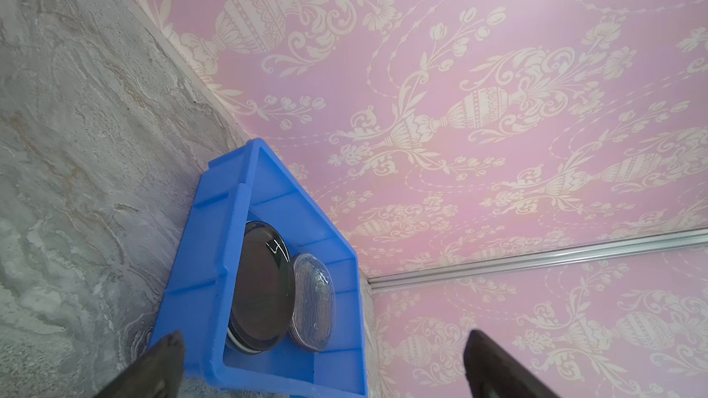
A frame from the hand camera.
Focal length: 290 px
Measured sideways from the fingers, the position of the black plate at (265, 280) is 3.2 inches left.
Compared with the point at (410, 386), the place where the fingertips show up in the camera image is higher.
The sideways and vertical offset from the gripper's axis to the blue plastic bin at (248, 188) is 3.2 inches left and 2.3 inches down.
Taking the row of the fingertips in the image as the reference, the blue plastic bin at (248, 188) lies above it.
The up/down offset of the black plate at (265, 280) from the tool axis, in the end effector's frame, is 8.1 inches down.
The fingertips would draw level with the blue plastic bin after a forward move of 8.4 inches.
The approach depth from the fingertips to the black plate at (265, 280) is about 9.3 inches.
